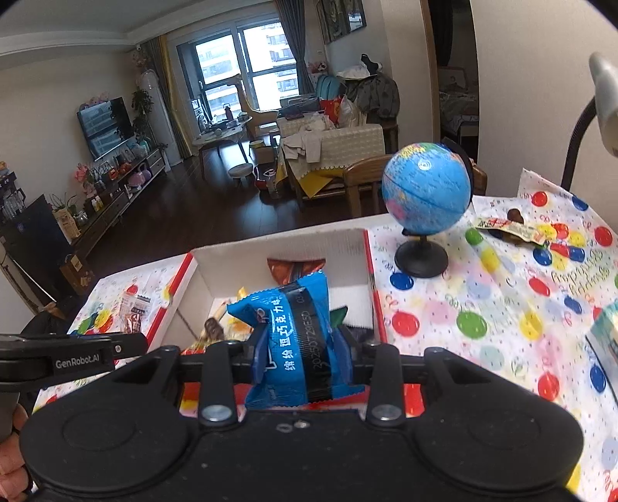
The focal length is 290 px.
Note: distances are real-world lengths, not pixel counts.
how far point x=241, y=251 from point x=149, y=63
16.3 ft.
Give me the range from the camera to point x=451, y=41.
11.0 ft.
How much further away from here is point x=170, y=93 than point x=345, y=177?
9.5 ft.
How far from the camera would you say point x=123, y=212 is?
9.3 ft.
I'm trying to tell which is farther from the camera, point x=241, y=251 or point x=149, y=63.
Point x=149, y=63.
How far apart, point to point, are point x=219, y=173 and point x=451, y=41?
14.7 ft.
